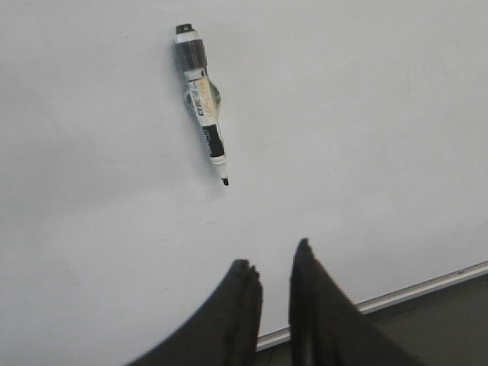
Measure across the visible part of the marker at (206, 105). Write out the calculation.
True span ≈ 12.7 cm
Opposite edges: (182, 25), (227, 174)
Span in pixels = √((227 - 182)² + (174 - 25)²) = 156 px
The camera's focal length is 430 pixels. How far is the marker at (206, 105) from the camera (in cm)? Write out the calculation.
Depth = focal length · true span / span in pixels = 430 · 12.7 / 156 = 35.0 cm
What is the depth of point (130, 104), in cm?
36.5
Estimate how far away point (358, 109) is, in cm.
41.0
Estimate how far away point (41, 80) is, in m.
0.34
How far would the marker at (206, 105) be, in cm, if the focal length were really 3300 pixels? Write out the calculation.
Depth = focal length · true span / span in pixels = 3300 · 12.7 / 156 = 268.7 cm
